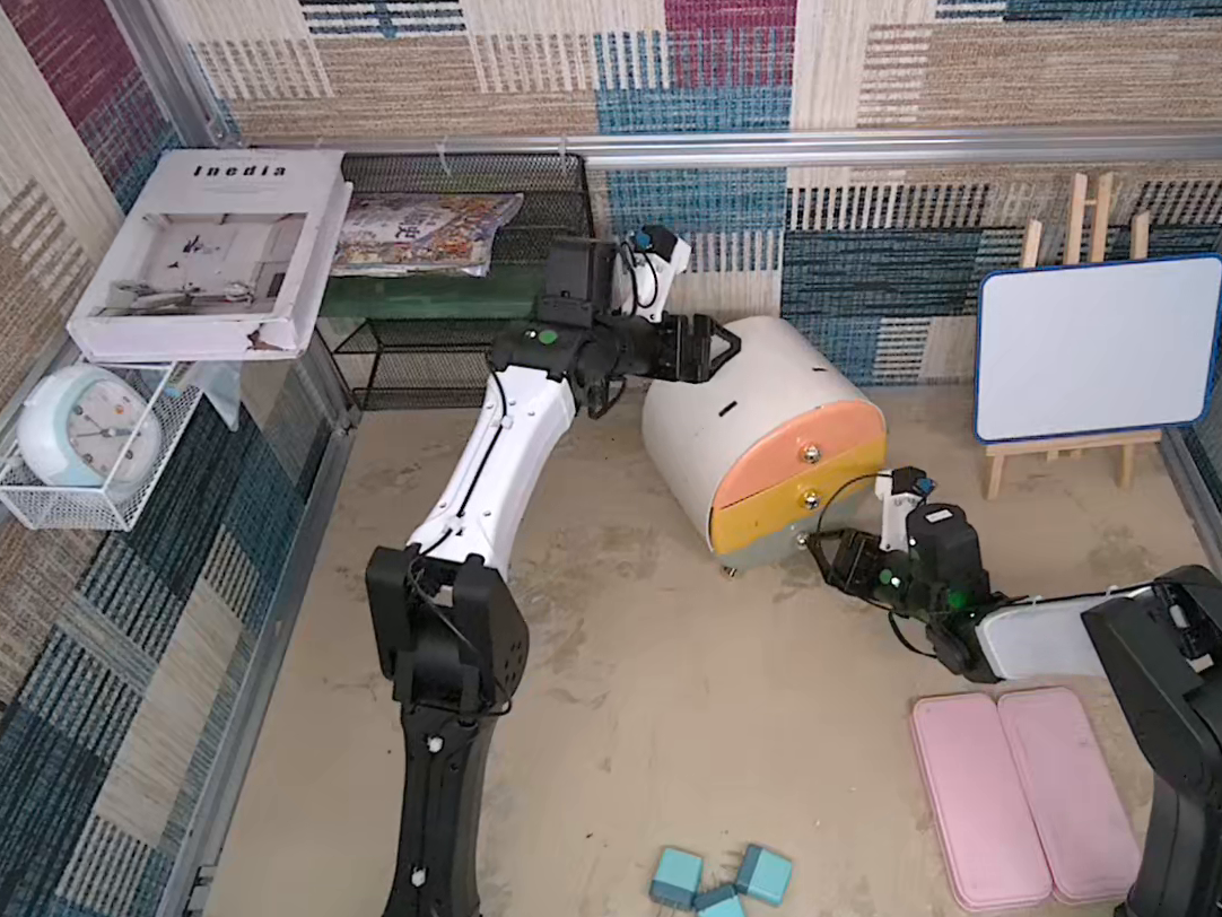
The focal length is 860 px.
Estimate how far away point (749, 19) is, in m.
0.866
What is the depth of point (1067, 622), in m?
0.628
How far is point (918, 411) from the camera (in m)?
1.209
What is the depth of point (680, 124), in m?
0.960
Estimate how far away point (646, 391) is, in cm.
96.5
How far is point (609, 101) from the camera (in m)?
0.934
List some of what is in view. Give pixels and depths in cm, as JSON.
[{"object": "white magazine box", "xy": [236, 245], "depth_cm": 77.3}, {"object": "colourful snack bag", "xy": [383, 233], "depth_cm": 85.7}, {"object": "blue framed whiteboard", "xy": [1120, 342], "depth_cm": 102.4}, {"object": "wooden easel", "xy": [1101, 185], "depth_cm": 96.7}, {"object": "black wire shelf", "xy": [391, 363], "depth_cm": 120.5}, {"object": "green book", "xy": [396, 297], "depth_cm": 95.2}]
